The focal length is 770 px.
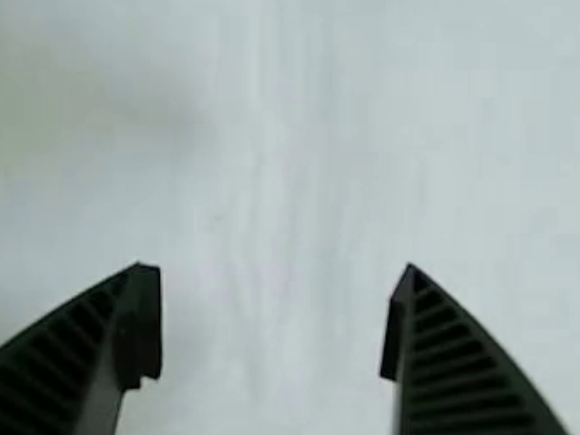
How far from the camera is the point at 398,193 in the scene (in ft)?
0.580

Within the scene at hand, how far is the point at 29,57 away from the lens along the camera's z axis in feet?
0.555

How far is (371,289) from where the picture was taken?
0.596ft

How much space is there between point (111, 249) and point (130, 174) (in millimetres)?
19

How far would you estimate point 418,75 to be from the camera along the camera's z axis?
0.171 meters

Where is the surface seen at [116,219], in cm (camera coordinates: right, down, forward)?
(-4.0, 0.1, 17.8)

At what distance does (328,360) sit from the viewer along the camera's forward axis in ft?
0.610

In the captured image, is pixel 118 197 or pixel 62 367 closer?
pixel 62 367

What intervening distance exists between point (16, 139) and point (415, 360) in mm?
111

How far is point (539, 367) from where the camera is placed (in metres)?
0.186

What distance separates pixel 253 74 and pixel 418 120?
3.8 cm

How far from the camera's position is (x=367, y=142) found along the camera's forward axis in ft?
0.571

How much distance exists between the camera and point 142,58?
16.9cm

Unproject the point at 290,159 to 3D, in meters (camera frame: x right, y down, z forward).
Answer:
(0.000, -0.013, 0.175)

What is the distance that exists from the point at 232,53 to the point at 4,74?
0.053 metres

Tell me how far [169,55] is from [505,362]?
10.0cm

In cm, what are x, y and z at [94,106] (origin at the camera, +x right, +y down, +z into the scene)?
(-4.5, -2.5, 17.2)

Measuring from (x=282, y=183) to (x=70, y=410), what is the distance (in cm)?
8.9

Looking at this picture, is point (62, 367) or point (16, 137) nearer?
point (62, 367)

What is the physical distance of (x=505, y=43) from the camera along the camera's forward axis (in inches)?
6.68

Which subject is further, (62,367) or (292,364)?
(292,364)
